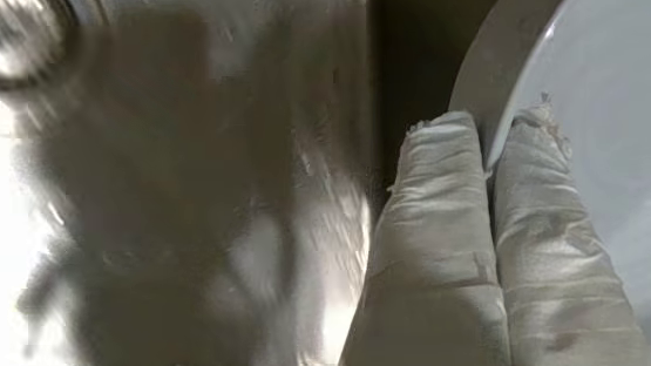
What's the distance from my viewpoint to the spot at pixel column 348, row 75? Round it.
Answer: 54 centimetres
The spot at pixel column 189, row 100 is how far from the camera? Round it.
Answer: 50 centimetres
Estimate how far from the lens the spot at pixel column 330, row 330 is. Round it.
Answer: 52 centimetres
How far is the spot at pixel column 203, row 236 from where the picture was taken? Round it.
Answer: 50 centimetres
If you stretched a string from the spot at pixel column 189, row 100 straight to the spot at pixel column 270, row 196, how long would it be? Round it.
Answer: 8 centimetres
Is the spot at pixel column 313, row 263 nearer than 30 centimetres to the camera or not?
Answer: No
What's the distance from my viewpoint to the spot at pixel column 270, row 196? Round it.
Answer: 51 centimetres
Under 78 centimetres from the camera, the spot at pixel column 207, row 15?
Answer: Yes
